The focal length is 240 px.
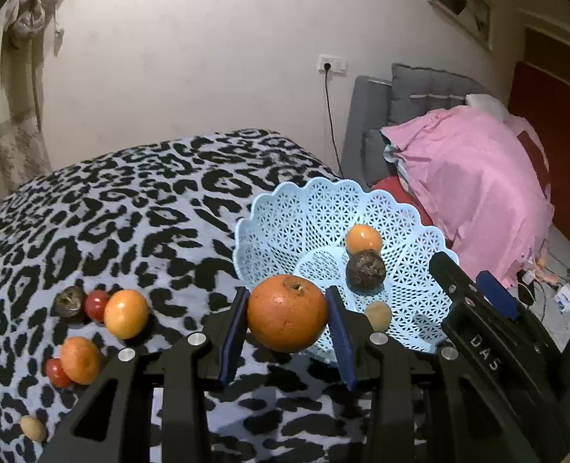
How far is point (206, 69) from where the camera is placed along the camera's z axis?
2.856 ft

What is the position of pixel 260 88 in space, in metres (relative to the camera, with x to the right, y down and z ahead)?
(-0.122, -0.689, 1.019)

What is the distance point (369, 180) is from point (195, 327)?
1294 millimetres

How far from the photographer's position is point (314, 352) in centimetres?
13.6

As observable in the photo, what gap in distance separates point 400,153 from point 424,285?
3.518 ft

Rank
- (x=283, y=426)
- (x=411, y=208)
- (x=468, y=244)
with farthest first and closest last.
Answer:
(x=468, y=244), (x=411, y=208), (x=283, y=426)

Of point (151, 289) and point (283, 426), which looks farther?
point (151, 289)

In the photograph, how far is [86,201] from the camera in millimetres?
278

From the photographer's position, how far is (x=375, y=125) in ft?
3.985

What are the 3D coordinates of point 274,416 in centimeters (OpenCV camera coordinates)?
(-0.8, 13.2, 13.6)

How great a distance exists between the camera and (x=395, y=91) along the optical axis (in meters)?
1.063

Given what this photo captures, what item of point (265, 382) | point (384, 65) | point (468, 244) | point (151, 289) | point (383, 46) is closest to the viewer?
point (265, 382)

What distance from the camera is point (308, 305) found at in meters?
0.101

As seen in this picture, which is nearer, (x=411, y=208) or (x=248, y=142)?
(x=411, y=208)

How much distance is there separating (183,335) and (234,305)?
0.373 feet

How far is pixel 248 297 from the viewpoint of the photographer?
0.359 feet

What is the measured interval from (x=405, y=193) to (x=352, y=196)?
970mm

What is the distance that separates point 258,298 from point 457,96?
1824mm

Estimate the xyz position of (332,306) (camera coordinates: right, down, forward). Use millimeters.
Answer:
(20, 32, 101)

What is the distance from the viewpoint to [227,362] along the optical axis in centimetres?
6.9

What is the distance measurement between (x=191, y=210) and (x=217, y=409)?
0.226 metres

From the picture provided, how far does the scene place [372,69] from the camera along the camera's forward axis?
3.675 feet

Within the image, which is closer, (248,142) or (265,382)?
(265,382)
